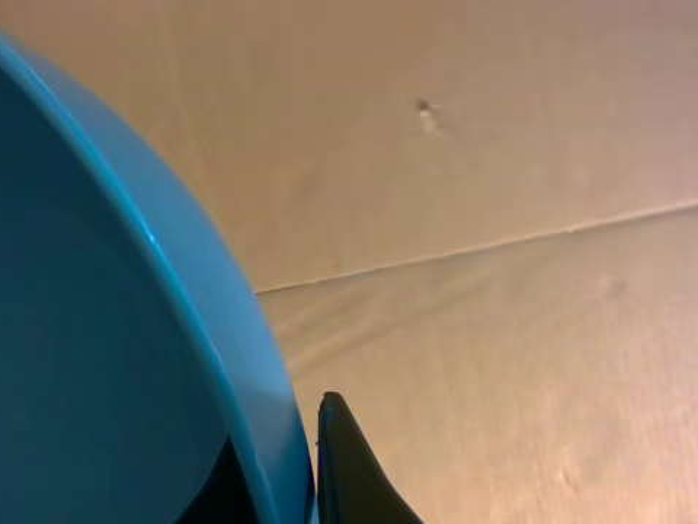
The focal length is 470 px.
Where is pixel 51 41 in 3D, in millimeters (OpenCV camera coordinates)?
(-278, -207, 410)

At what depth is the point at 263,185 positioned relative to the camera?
0.403 meters

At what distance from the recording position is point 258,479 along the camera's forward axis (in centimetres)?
6.5

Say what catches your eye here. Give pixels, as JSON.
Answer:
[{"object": "blue plate", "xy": [12, 291]}]

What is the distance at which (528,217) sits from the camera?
1.212 feet

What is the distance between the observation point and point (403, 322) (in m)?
0.406

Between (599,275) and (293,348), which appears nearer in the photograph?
(599,275)

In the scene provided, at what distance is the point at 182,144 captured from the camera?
0.409 meters

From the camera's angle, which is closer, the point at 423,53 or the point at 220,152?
the point at 423,53

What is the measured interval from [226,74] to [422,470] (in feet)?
1.278

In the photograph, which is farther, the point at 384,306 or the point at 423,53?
the point at 384,306

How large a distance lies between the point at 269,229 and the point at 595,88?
0.265 metres

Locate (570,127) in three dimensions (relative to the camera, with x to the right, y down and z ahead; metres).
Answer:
(0.157, -0.096, 0.352)

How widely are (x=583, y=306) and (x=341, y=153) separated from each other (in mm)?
220

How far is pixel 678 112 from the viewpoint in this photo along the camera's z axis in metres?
0.339

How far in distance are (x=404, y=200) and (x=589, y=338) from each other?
0.176 meters

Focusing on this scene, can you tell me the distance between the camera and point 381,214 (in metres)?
0.389

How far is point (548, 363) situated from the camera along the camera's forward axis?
0.390 m
